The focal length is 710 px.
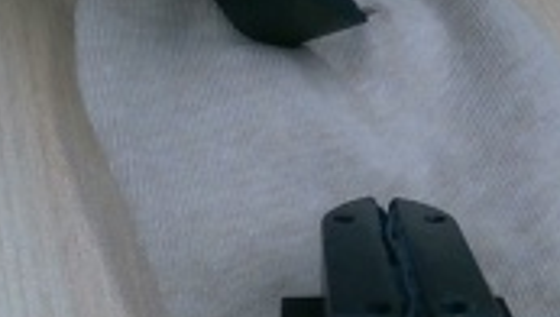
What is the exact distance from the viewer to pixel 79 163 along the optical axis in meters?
0.124

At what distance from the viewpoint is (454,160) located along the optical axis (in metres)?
0.113

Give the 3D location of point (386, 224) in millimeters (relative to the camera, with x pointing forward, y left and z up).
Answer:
(90, -14, -9)

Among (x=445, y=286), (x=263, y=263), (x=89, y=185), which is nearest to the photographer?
(x=445, y=286)

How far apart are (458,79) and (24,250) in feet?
0.260

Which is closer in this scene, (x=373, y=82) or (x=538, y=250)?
(x=538, y=250)

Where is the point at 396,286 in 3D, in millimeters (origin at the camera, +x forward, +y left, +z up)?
(75, -13, -14)

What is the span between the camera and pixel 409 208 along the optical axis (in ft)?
0.295

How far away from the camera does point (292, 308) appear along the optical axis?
0.261 feet

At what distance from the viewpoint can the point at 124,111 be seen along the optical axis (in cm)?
11.5

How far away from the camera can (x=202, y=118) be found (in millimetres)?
114

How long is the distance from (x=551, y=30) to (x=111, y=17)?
88mm

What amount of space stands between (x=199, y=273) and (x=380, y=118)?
0.041 m

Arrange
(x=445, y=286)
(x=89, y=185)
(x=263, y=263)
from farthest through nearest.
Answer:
(x=89, y=185)
(x=263, y=263)
(x=445, y=286)

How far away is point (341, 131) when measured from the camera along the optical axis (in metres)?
0.113

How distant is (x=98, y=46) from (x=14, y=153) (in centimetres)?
2.5

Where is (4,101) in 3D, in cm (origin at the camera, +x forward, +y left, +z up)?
(13.5, 5.1, 1.0)

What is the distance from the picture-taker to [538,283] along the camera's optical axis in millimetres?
98

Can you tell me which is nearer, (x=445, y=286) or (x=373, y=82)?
(x=445, y=286)

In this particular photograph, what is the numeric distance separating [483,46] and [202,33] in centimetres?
4.9

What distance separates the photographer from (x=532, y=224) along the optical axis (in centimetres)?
10.3

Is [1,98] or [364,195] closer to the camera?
[364,195]
